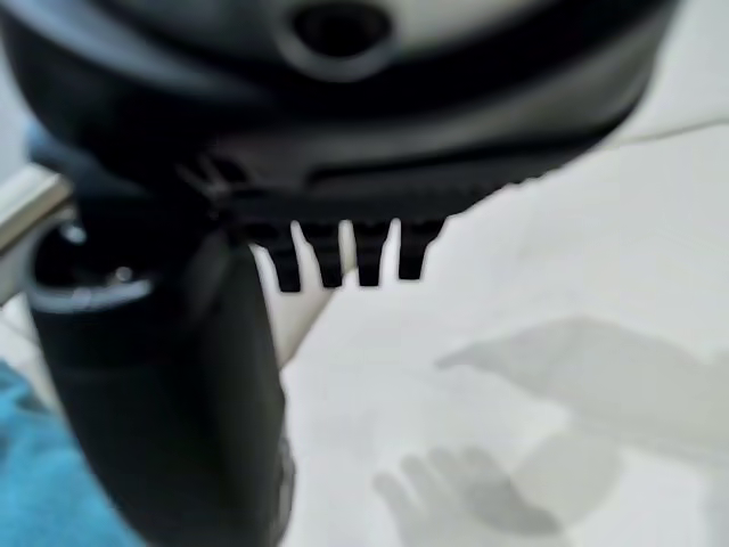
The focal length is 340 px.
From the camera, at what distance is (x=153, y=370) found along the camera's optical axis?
0.212 feet

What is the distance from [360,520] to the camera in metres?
0.292

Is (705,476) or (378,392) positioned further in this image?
(378,392)

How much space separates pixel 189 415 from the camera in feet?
0.234

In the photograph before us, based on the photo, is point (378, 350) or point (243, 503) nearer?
point (243, 503)

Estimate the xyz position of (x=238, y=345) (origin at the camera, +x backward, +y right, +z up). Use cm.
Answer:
(-7.5, -2.7, -1.3)

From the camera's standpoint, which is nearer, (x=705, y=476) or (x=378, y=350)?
(x=705, y=476)

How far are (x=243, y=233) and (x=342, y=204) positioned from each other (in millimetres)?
24

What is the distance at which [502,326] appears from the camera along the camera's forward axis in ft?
1.098

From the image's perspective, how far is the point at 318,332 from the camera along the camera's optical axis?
54.6 centimetres

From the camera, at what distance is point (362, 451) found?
335 mm

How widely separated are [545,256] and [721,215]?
13.6 centimetres

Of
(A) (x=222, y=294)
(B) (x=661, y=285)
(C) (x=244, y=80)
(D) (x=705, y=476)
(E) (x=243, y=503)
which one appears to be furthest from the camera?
(B) (x=661, y=285)

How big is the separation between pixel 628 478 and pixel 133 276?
275 millimetres

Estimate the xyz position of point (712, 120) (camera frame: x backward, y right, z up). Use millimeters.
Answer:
(-352, 366, 174)

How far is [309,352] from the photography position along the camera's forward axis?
1.708ft

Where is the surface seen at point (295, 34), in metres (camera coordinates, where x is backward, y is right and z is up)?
(-0.041, -0.008, 0.030)

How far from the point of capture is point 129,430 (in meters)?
0.070

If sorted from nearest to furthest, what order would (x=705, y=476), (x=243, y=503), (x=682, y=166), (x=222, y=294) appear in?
(x=222, y=294), (x=243, y=503), (x=705, y=476), (x=682, y=166)

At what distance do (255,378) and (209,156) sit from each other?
0.165 feet

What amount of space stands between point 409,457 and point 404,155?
30.3 cm

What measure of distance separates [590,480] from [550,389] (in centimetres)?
6.7

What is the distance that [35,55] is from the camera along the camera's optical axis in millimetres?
41
